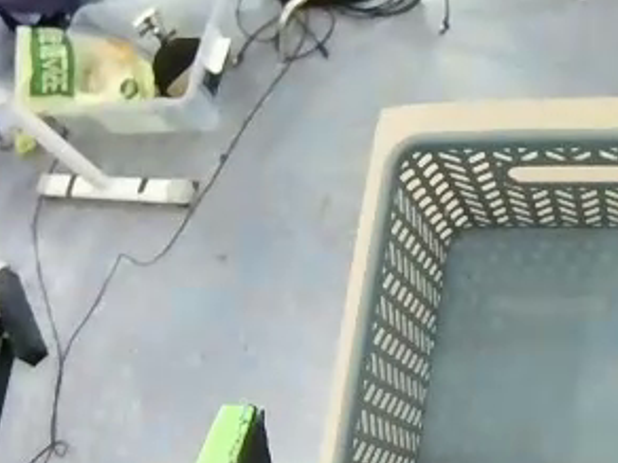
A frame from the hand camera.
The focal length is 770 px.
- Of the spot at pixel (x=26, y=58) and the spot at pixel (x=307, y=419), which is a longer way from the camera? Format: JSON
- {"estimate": "spot at pixel (x=26, y=58)"}
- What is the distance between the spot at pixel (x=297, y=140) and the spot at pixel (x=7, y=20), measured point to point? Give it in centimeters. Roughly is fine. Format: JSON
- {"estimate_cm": 113}
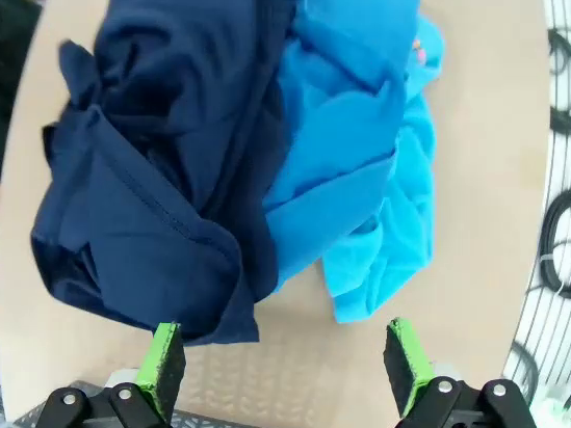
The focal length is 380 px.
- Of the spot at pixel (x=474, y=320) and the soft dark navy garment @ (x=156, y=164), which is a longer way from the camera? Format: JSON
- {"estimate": "spot at pixel (x=474, y=320)"}
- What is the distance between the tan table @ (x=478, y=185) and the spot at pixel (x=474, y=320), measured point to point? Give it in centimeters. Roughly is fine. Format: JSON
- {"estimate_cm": 14}
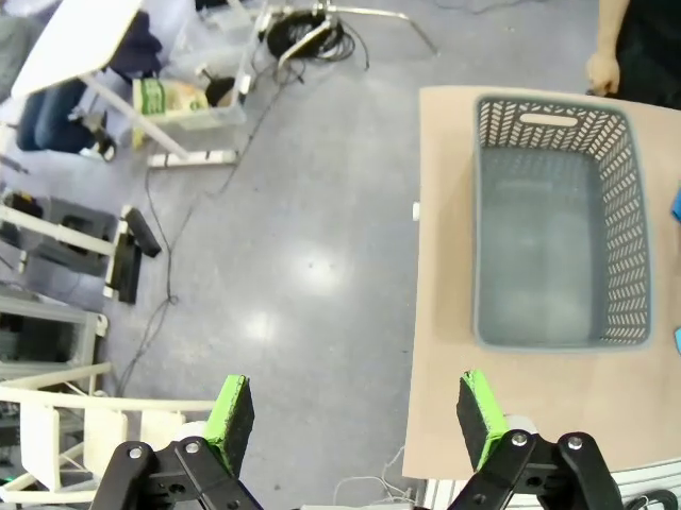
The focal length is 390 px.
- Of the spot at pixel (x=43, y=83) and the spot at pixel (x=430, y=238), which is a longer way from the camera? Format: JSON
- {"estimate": "spot at pixel (x=43, y=83)"}
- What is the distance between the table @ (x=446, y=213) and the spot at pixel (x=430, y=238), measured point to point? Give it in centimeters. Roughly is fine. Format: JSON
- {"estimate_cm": 4}
